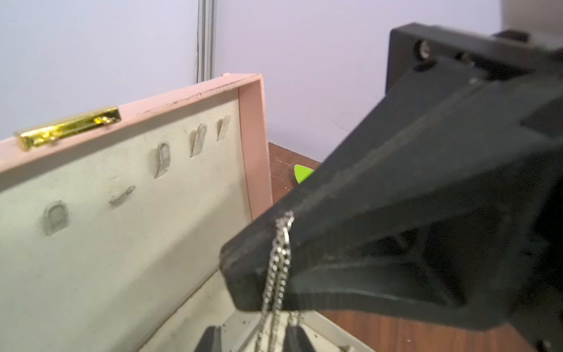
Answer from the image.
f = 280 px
Prompt: I'd like the distance from the camera to the spot at pixel x=46, y=61. I need it in cm. Just the number.
Response: 39.7

Prompt: I'd like the distance from the camera to the spot at pixel x=180, y=167. I need it in cm. Just the number.
Response: 17.3

Prompt: I'd like the distance from the camera to the spot at pixel x=108, y=26. I need it in cm. Just the number.
Response: 46.2

Prompt: I'd like the distance from the camera to the spot at pixel x=221, y=58. I need it in cm. Just the number.
Response: 68.2

Prompt: I'd like the distance from the camera to the spot at pixel x=550, y=48. I need it in cm. Just the number.
Response: 7.7

